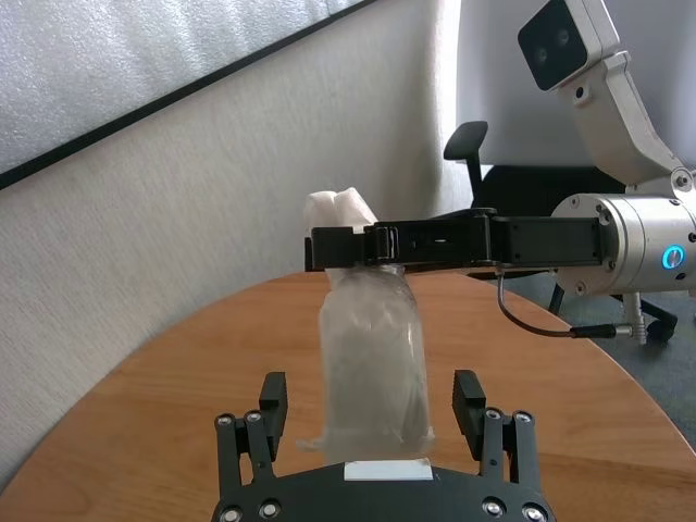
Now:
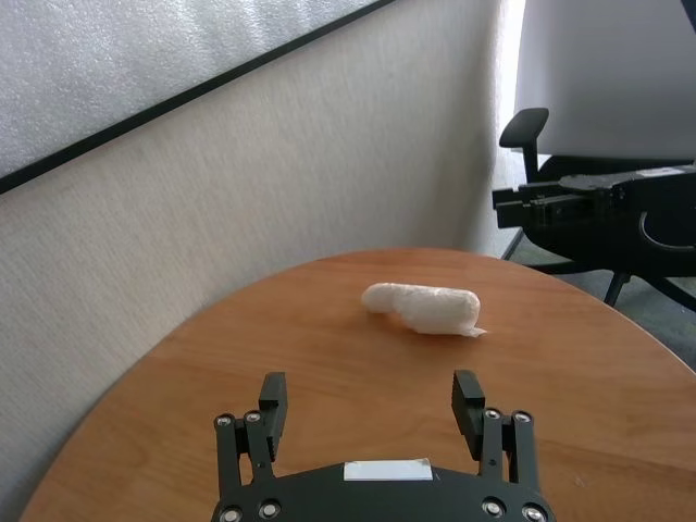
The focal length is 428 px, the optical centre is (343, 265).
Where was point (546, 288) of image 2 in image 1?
[489, 297]
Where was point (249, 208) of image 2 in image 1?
[195, 232]
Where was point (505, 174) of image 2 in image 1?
[451, 185]
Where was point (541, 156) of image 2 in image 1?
[483, 166]
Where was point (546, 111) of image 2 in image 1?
[485, 124]
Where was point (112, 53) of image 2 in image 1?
[36, 81]
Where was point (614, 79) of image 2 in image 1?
[545, 93]
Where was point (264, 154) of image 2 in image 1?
[208, 177]
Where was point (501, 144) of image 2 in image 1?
[446, 157]
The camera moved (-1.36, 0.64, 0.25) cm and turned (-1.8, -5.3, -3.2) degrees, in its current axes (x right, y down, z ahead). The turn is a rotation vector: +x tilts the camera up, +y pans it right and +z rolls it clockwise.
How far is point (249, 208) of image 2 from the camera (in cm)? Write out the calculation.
In image 1: (195, 232)
Lens distortion: small
Corrected for the turn = (195, 232) rotated by (1.8, 5.3, 3.2) degrees = (240, 213)
Parallax in x = 240 − 249 = -9 px, too small to triangulate
Depth ≈ 59.7 cm
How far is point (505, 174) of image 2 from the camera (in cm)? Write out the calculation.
In image 1: (451, 185)
Lens distortion: small
Corrected for the turn = (451, 185) rotated by (1.8, 5.3, 3.2) degrees = (500, 176)
Parallax in x = 500 − 505 = -5 px, too small to triangulate
Depth ≈ 142.6 cm
